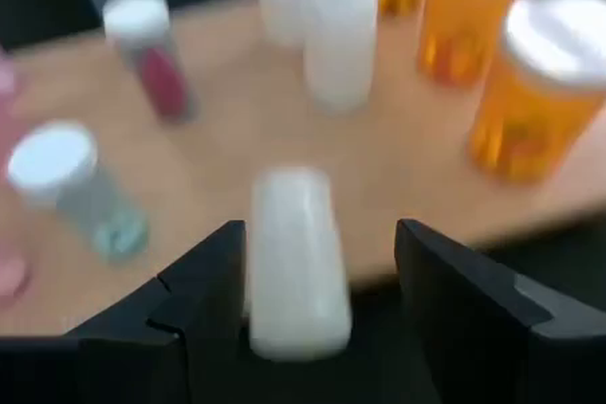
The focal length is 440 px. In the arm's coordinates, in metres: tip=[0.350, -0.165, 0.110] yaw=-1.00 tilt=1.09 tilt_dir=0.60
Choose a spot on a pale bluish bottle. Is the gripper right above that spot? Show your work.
Pale bluish bottle: pixel (78, 185)
Where the gripper would land: (330, 305)
Gap right in the picture ≈ -0.079 m
Gap up in the picture ≈ 0.031 m
Picture right, in the arm's axes = (cos(yaw), sin(yaw)) = (cos(-1.00), sin(-1.00)) = (0.540, -0.841)
Picture up, in the arm's axes = (-sin(yaw), cos(yaw)) = (0.841, 0.540)
Move = gap right * picture right + gap up * picture up = -0.079 * (0.540, -0.841) + 0.031 * (0.841, 0.540) = (-0.017, 0.083) m
Target = tip + move = (0.350, -0.165) + (-0.017, 0.083) = (0.333, -0.082) m
Length of the move = sqrt((-0.017)^2 + 0.083^2) = 0.085 m
Lined up (within 0.02 m)? 0.085 >= 0.02, so no
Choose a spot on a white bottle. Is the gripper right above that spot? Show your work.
White bottle: pixel (295, 263)
Where the gripper would land: (330, 305)
Gap right in the picture ≈ -0.010 m
Gap up in the picture ≈ 0.014 m
Picture right, in the arm's axes = (cos(yaw), sin(yaw)) = (cos(-1.00), sin(-1.00)) = (0.540, -0.841)
Picture up, in the arm's axes = (-sin(yaw), cos(yaw)) = (0.841, 0.540)
Move = gap right * picture right + gap up * picture up = -0.010 * (0.540, -0.841) + 0.014 * (0.841, 0.540) = (0.006, 0.016) m
Target = tip + move = (0.350, -0.165) + (0.006, 0.016) = (0.356, -0.149) m
Length of the move = sqrt(0.006^2 + 0.016^2) = 0.017 m
Lined up (within 0.02 m)? 0.017 < 0.02, so yes
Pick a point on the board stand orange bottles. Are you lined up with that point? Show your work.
Board stand orange bottles: pixel (554, 82)
Where the gripper would land: (330, 305)
Gap right in the picture ≈ 0.076 m
Gap up in the picture ≈ 0.055 m
Picture right, in the arm's axes = (cos(yaw), sin(yaw)) = (cos(-1.00), sin(-1.00)) = (0.540, -0.841)
Picture up, in the arm's axes = (-sin(yaw), cos(yaw)) = (0.841, 0.540)
Move = gap right * picture right + gap up * picture up = 0.076 * (0.540, -0.841) + 0.055 * (0.841, 0.540) = (0.087, -0.034) m
Target = tip + move = (0.350, -0.165) + (0.087, -0.034) = (0.437, -0.199) m
Length of the move = sqrt(0.087^2 + (-0.034)^2) = 0.093 m
Lined up (within 0.02 m)? 0.093 >= 0.02, so no
